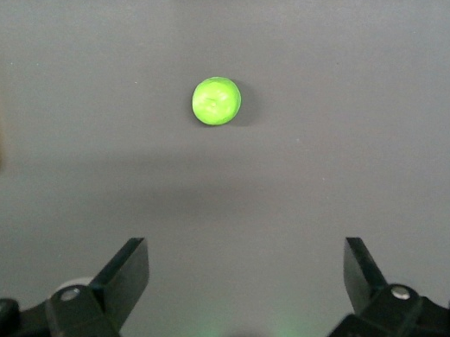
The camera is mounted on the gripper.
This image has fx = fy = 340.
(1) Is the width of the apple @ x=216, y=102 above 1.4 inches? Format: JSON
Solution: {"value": true}
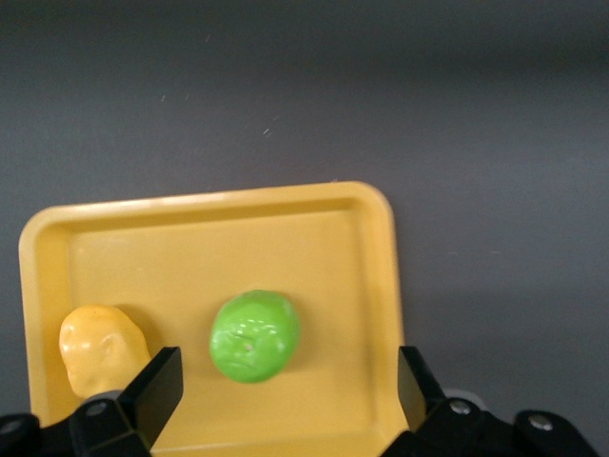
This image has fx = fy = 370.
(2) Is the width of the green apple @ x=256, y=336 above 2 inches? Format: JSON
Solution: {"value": true}
